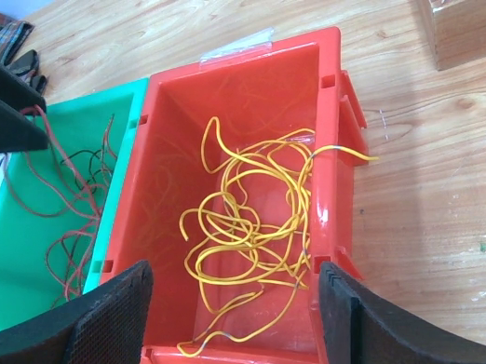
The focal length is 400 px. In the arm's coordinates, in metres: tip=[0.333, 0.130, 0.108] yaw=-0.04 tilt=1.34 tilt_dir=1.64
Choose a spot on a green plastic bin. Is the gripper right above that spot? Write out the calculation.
Green plastic bin: at (10, 290)
Going straight down, the gripper lands at: (318, 322)
Offset right in the picture ≈ -0.202 m
Offset up in the picture ≈ 0.029 m
Picture right, in the arm's axes = (cos(yaw), sin(yaw)) = (cos(-0.04), sin(-0.04)) = (0.999, -0.040)
Picture up, in the arm's axes = (-sin(yaw), cos(yaw)) = (0.040, 0.999)
Move = offset right × picture right + offset up × picture up = -0.202 × (0.999, -0.040) + 0.029 × (0.040, 0.999) = (-0.201, 0.037) m
Target = tip + move = (0.333, 0.130) + (-0.201, 0.037) = (0.132, 0.167) m
Length of the move = √((-0.201)² + 0.037²) = 0.204 m
Lined up (within 0.02 m)? 0.204 ≥ 0.02, so no
